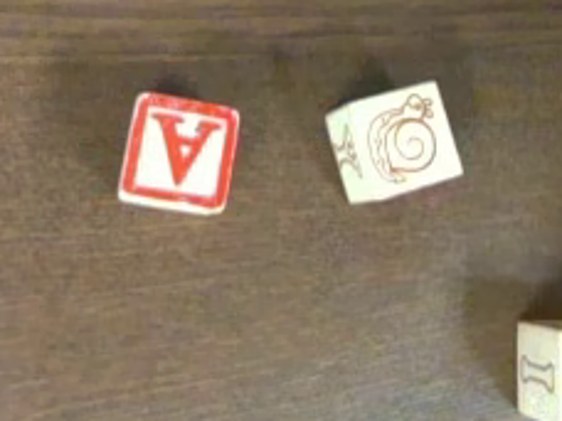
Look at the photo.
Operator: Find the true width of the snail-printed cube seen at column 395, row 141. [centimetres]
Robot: 3.8 cm.
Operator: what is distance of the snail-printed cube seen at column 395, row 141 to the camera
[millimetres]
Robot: 244 mm.
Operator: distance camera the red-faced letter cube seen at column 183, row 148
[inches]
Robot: 9.0 in.
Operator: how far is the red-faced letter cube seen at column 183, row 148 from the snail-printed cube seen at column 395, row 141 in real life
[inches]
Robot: 2.5 in.
